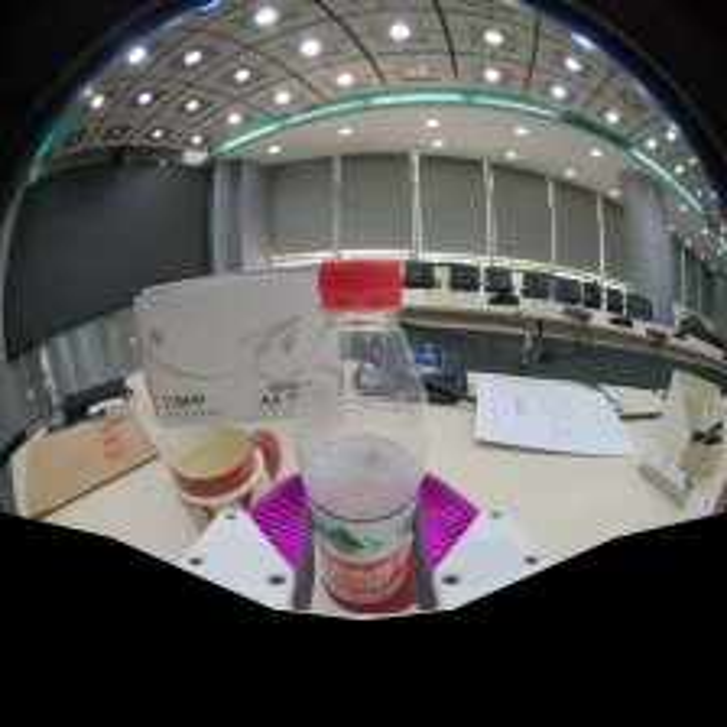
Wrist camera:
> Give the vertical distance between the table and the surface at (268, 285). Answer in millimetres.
It's 206 millimeters up.
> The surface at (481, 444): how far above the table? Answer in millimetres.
It's 0 millimeters up.
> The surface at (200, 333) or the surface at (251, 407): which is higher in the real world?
The surface at (200, 333) is higher.
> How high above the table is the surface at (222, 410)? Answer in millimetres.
Its height is 27 millimeters.
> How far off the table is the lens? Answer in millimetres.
It's 226 millimeters up.
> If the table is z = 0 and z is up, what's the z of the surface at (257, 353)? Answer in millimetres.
Its height is 113 millimeters.
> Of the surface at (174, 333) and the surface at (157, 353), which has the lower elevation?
The surface at (157, 353) is lower.
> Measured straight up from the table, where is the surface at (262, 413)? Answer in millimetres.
Its height is 16 millimeters.
